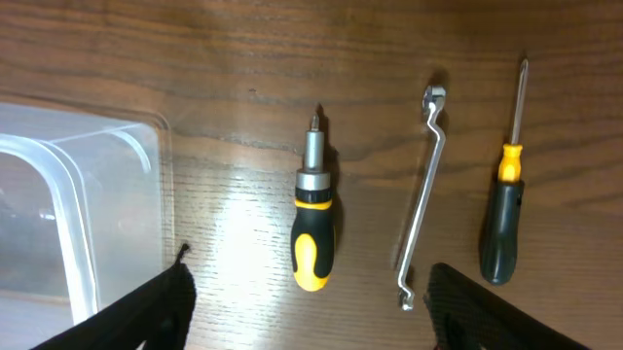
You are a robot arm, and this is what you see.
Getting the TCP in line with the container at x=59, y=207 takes 98 mm left and 8 mm up.
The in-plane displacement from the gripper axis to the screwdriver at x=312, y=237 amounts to 2 mm right and 50 mm down.
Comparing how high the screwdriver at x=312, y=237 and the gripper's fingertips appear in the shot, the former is higher.
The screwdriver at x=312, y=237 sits 108 mm from the gripper's fingertips.
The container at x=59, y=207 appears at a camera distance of 123 mm.
